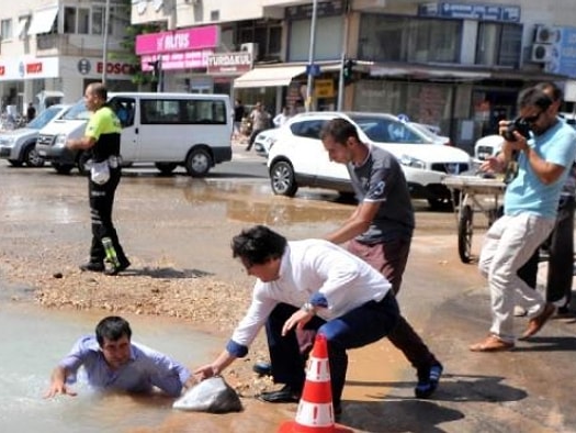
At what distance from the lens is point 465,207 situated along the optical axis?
9.55m

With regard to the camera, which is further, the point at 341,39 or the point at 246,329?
the point at 341,39

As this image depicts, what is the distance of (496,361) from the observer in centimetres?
597

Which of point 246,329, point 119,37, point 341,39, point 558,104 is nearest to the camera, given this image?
point 246,329

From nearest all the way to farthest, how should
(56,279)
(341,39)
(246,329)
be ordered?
(246,329)
(56,279)
(341,39)

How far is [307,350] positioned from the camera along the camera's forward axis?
478 centimetres

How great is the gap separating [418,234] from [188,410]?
8.12m

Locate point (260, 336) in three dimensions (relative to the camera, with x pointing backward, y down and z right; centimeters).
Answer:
(-654, 88, -20)

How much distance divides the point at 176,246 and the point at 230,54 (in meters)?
30.1

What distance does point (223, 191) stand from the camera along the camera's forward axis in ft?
59.6

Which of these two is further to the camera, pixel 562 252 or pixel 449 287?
pixel 449 287

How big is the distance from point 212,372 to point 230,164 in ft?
76.1

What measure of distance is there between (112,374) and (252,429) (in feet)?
3.23

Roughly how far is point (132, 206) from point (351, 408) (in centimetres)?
1031

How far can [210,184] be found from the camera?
1989 centimetres

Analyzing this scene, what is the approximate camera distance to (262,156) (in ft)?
98.3

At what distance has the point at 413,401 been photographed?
513 cm

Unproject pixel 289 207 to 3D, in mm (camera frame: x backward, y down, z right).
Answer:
(-15594, -163, 19)

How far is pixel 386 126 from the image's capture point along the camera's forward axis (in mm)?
16340

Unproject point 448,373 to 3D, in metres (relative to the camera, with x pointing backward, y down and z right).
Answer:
(-5.72, 1.00, 1.02)

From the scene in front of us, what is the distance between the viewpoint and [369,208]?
5.31 meters

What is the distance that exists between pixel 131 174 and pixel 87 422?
17.5 m

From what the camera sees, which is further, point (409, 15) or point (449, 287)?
point (409, 15)
